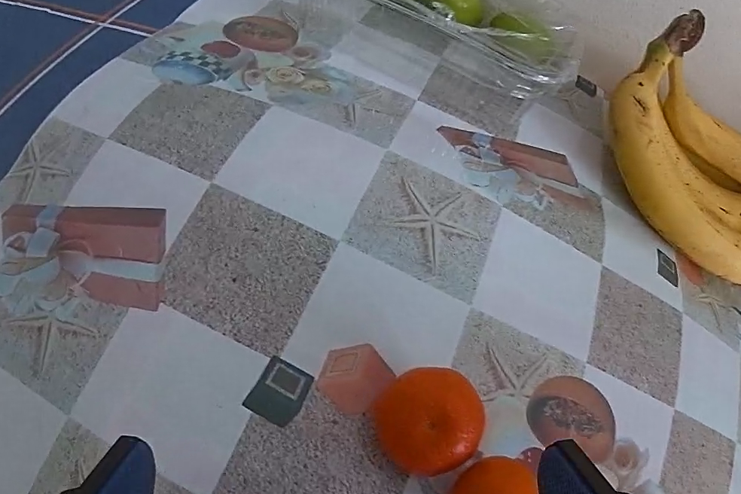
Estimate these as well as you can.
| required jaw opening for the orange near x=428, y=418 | 38 mm |
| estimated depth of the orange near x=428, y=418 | 147 mm |
